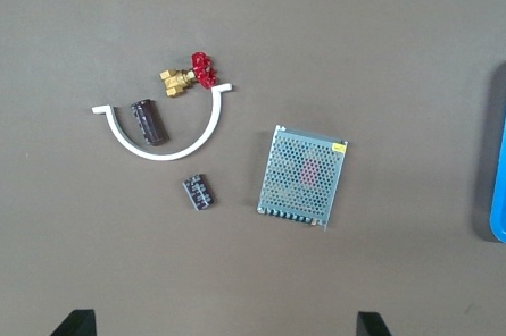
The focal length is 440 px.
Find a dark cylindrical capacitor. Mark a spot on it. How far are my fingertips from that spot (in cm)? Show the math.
Where the fingertips would meet: pixel (226, 335), depth ≈ 16.4 cm
Dark cylindrical capacitor: pixel (144, 110), depth ≈ 61.4 cm
Ahead = object depth - fingertip depth = 61.4 - 16.4 = 45.0 cm
Right of the fingertips ≈ -14.1 cm
Down from the fingertips ≈ -14.4 cm
Distance = √(ahead² + right² + down²) = √(45.0² + (-14.1)² + (-14.4)²) = 49.3 cm
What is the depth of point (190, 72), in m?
0.609
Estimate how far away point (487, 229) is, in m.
0.651
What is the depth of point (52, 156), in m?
0.653
